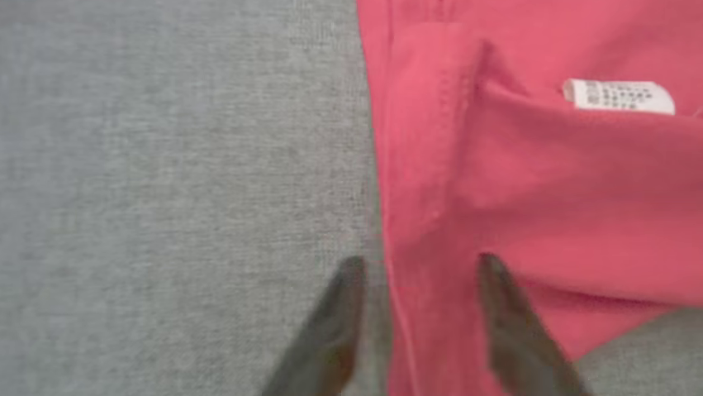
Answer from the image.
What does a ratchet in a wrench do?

It lets the handle swing back freely while turning the fastener in only one direction.

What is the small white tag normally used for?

Showing care or product information

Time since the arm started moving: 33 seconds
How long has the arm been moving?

33 seconds

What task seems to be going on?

Handling or folding cloth

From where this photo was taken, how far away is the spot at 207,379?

10.5 centimetres

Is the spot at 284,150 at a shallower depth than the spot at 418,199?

Nope

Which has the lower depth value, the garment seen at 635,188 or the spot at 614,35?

The garment seen at 635,188

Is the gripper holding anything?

No, its jaws look open and empty

